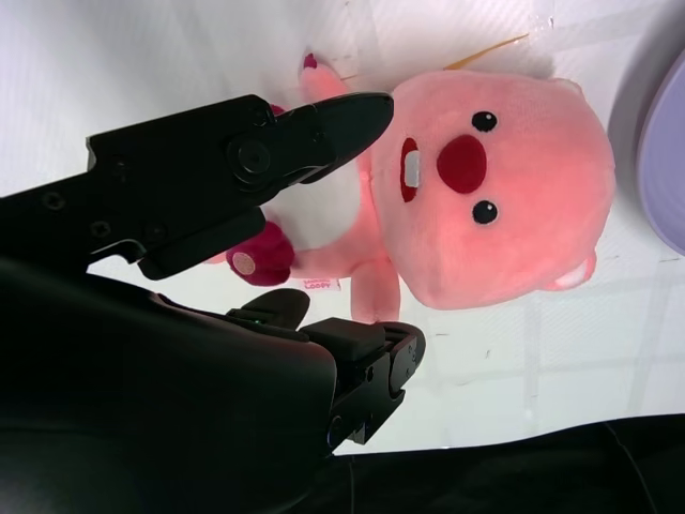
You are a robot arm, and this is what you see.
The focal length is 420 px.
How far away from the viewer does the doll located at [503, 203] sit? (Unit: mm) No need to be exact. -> 174 mm.
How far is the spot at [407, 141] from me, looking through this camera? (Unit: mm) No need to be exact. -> 182 mm.
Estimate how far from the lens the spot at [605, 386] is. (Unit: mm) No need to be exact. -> 375 mm.
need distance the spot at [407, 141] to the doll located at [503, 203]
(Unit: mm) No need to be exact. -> 48 mm.
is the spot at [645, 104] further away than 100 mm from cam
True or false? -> True.
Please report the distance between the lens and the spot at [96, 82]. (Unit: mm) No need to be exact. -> 250 mm.
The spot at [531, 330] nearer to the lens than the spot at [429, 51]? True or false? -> False.
